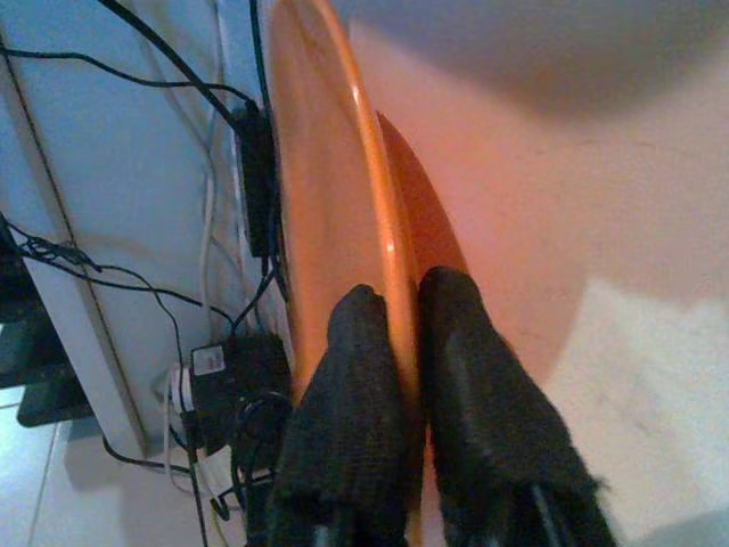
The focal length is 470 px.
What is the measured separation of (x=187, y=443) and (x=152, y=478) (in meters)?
0.17

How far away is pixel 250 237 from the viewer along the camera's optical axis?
0.44 metres

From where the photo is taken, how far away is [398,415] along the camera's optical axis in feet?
0.20

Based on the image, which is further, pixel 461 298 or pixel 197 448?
pixel 197 448

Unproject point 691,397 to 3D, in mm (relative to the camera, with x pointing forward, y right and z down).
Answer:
(86, 61, 23)

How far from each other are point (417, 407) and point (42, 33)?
41.2 cm

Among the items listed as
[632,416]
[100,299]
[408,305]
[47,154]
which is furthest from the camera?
[100,299]

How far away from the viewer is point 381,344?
0.237ft

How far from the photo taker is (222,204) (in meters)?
0.47

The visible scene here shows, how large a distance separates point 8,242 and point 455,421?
484 millimetres

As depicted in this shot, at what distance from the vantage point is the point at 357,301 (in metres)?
0.08

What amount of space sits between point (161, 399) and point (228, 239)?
0.941 feet

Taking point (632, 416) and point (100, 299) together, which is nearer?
point (632, 416)

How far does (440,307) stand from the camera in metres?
0.08

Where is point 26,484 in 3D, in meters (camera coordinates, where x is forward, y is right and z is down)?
(0.635, -0.474, 0.293)

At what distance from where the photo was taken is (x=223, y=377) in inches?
20.44

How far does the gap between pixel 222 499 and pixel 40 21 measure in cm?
47.7

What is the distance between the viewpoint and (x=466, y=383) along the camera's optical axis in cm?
6.5

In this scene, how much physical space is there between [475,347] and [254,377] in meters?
0.48

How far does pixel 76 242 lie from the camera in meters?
0.45

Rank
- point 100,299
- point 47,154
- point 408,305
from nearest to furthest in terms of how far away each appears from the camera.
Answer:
1. point 408,305
2. point 47,154
3. point 100,299

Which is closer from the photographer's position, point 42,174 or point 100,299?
point 42,174

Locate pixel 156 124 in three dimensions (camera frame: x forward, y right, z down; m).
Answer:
(0.400, -0.185, -0.130)
